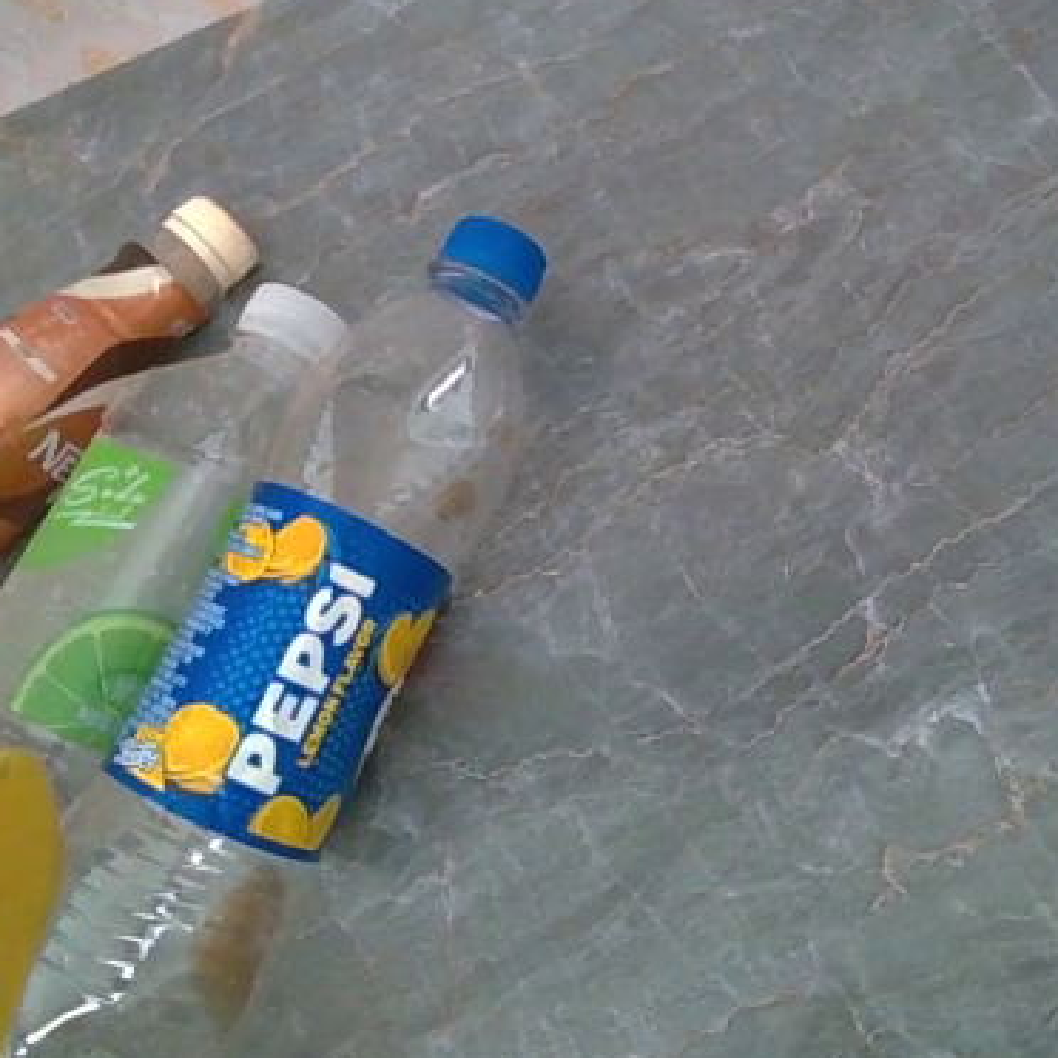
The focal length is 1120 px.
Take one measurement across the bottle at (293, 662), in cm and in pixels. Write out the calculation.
Actual span ≈ 5.2 cm
Edge pixels: (192, 617), (389, 705)
Apparent span = sqrt((389 - 192)^2 + (705 - 617)^2) = 216 px
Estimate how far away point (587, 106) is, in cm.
39.0
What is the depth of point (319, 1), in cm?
47.9
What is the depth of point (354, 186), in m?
0.413
